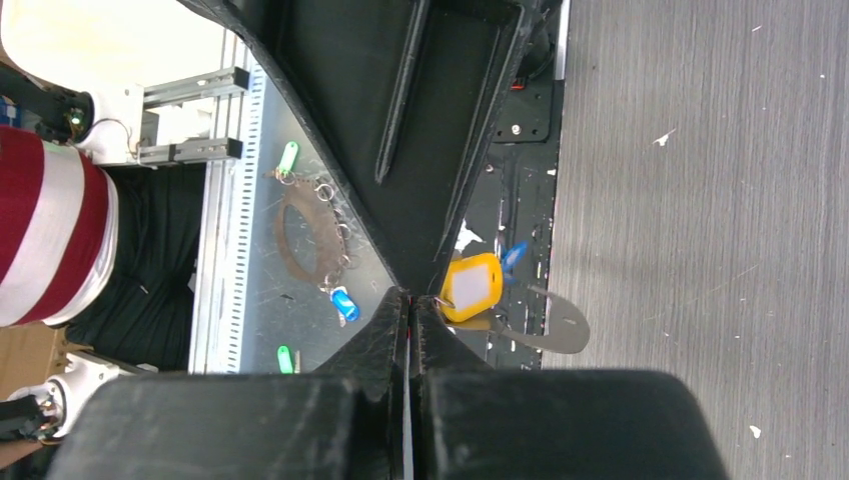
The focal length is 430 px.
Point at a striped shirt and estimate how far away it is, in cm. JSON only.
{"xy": [57, 190], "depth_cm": 72.9}
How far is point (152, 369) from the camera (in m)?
0.819
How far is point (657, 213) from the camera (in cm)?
42.5
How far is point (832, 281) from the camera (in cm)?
36.2
